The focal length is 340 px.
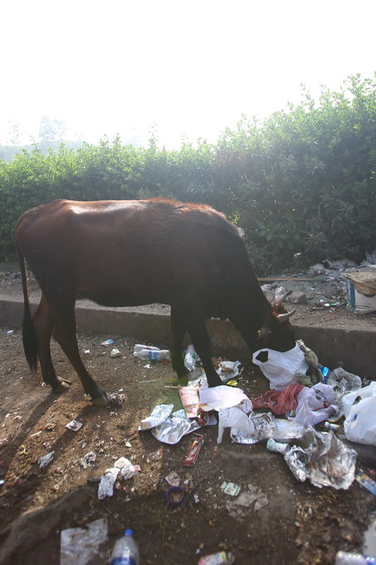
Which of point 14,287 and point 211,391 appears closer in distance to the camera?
point 211,391

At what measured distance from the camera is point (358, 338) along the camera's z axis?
11.3ft

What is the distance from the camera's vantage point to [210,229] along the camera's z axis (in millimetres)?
3271

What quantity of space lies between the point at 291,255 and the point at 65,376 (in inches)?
153

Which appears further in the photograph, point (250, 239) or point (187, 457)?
point (250, 239)

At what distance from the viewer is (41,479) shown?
243cm

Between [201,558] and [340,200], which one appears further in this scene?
[340,200]

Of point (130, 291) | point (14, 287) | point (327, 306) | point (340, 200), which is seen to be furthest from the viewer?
point (14, 287)

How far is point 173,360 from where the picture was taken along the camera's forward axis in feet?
12.0

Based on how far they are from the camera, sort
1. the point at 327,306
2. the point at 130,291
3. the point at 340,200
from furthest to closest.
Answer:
the point at 340,200 → the point at 327,306 → the point at 130,291

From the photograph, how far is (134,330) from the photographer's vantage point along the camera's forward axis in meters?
4.61

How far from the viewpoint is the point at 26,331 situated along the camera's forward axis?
3.47 metres

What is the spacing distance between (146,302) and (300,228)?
3.22 metres

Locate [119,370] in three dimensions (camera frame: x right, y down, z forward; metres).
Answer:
(-0.79, 1.01, 3.95)

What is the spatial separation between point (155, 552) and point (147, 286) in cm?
199

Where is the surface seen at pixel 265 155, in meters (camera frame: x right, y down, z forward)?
(1.26, -2.07, 5.62)

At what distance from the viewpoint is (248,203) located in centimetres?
577

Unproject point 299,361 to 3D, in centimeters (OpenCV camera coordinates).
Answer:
(109, 77, 336)

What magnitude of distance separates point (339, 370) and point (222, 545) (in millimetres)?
2095

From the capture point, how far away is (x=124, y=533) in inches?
78.3

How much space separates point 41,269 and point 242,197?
375 centimetres

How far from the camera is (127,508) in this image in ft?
7.08

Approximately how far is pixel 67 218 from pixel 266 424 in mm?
2437
